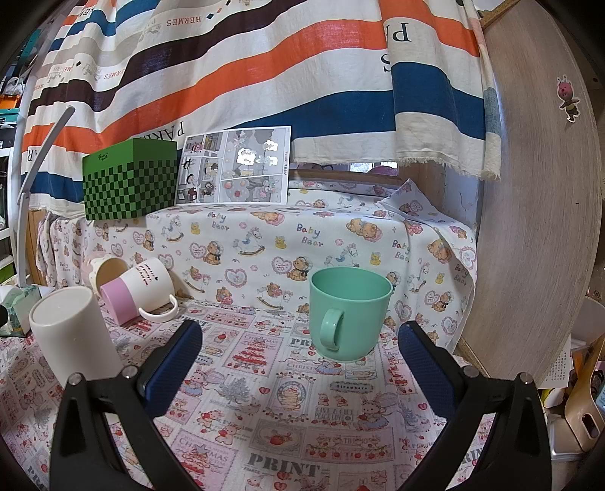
<question>What's the difference between how far the spot at (371, 93) is and how far the green cup at (348, 312) is from the camera?</question>
<answer>5 cm</answer>
<question>What's the difference between how far the spot at (126, 113) is and how far the spot at (475, 281) is from the camera?</question>
<answer>6 cm</answer>
<question>What's the difference between how far the spot at (213, 223) is and how far the spot at (139, 384) is from the camera?</question>
<answer>26 cm</answer>
<question>how far away is the spot at (189, 163) from the camera in this shot</question>
<answer>40 cm</answer>
<question>Tell me the distance between the camera and the spot at (347, 114).</question>
<answer>28 cm</answer>
<question>How far do you reckon the spot at (126, 113) is from the green cup at (348, 312)?</question>
<answer>54 cm</answer>
<question>Checking: how far is the spot at (139, 384) from the spot at (347, 114)?</question>
<answer>35 cm</answer>
